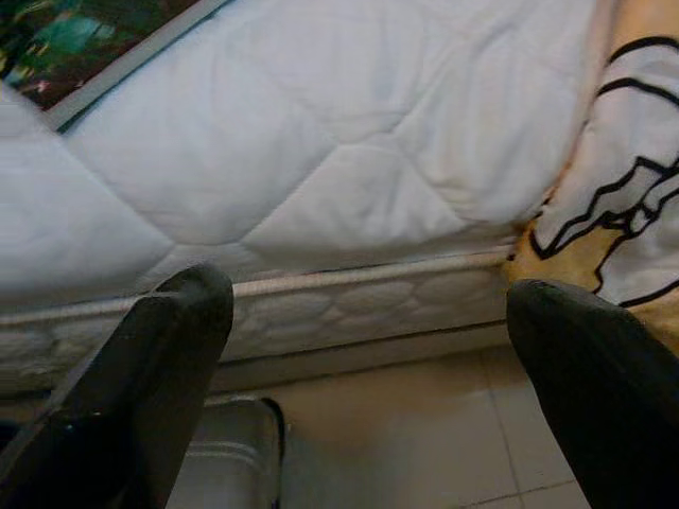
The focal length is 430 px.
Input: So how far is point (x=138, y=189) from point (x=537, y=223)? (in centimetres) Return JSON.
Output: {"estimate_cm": 26.2}
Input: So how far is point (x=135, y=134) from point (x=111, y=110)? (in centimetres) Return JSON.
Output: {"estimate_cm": 1.8}
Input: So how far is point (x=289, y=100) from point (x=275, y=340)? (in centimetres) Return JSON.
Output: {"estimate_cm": 23.3}
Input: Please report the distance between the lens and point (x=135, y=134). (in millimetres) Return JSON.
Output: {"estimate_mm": 242}
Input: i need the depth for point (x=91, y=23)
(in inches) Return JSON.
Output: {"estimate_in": 9.5}
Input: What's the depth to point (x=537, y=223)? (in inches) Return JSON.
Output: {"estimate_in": 12.0}
